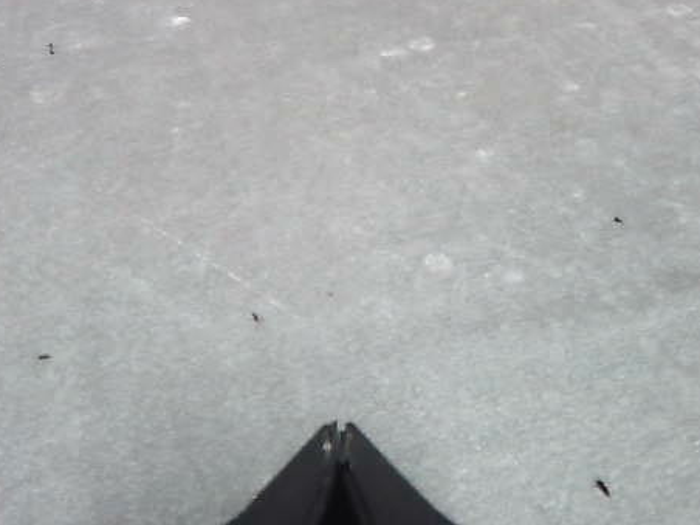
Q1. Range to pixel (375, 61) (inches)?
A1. 15.3 in.

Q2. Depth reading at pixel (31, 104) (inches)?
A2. 14.3 in.

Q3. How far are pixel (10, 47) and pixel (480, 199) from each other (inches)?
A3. 11.8 in.

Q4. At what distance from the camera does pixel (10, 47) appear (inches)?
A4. 16.4 in.

